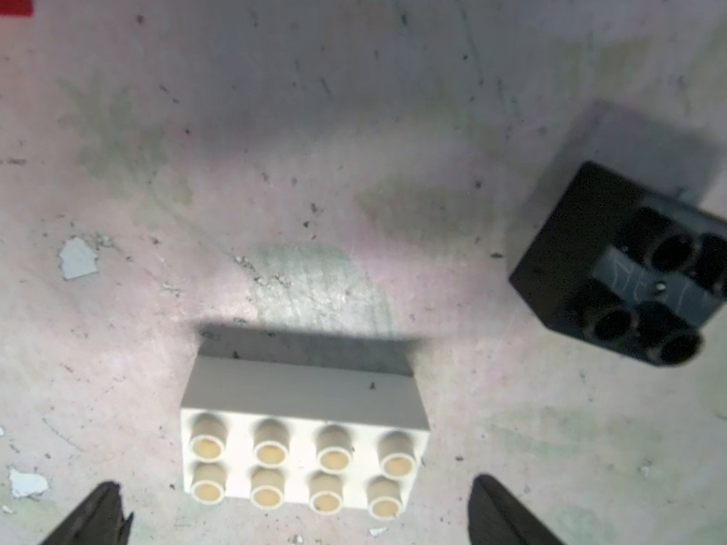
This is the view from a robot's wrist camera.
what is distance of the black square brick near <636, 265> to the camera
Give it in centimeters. approximately 9 cm
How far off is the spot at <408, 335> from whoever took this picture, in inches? approximately 5 in
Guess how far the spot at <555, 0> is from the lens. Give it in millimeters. approximately 87 mm
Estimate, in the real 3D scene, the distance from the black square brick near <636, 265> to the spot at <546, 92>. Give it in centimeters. approximately 4 cm
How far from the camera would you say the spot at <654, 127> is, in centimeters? approximately 10 cm
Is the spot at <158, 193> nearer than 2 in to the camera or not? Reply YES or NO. NO
